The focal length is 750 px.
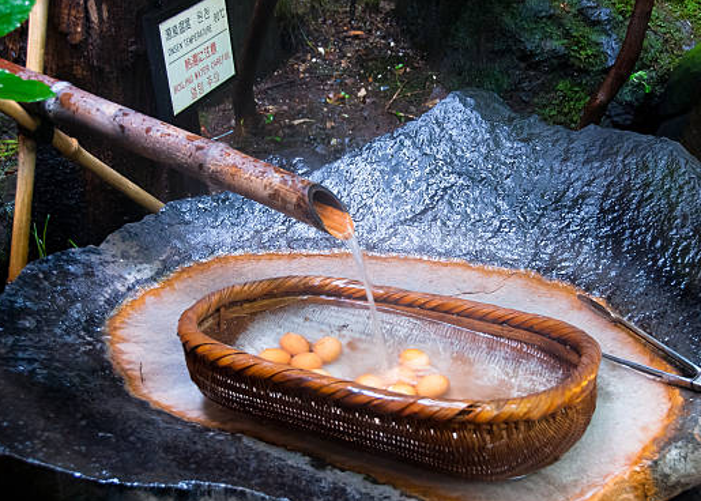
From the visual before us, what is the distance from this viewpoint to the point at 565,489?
1689mm

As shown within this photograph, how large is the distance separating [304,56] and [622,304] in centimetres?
364

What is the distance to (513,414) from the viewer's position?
1.53m

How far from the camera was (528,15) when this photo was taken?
4.69 m

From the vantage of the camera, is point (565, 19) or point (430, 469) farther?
point (565, 19)

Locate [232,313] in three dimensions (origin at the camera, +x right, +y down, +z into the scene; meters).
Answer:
(-0.34, 0.18, 2.18)

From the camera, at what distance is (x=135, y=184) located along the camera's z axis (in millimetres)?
3198

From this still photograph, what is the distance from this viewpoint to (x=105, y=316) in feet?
7.68

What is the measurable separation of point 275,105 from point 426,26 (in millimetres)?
1191

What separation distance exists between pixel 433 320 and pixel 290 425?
0.55m

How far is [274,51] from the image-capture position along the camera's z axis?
532 centimetres

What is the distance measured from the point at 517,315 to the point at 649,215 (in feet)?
2.69

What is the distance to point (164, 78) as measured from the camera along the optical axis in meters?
2.84

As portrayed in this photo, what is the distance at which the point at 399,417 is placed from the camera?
1605 millimetres

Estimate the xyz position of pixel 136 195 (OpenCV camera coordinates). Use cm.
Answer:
(-86, -22, 306)

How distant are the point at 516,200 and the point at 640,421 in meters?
1.07

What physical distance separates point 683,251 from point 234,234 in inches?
61.1

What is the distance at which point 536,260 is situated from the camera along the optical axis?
2.58m

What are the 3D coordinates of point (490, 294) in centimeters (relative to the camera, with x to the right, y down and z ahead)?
(46, 15, 246)

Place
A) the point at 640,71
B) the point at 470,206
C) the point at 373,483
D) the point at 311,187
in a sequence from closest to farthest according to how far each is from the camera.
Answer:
the point at 373,483, the point at 311,187, the point at 470,206, the point at 640,71

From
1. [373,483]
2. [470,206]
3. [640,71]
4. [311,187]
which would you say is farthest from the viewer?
[640,71]

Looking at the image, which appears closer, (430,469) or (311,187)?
(430,469)

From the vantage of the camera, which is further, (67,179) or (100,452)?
(67,179)
